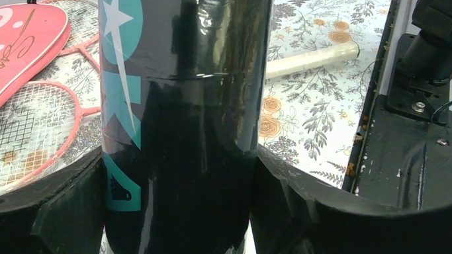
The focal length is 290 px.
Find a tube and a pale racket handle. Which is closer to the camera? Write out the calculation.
Tube: at (185, 0), depth ≈ 8.1 cm
Pale racket handle: at (343, 51), depth ≈ 43.2 cm
Comparison: 8.1 < 43.2
Closer: tube
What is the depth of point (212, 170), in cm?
9.8
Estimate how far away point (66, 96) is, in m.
0.448
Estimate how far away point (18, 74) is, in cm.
43.9
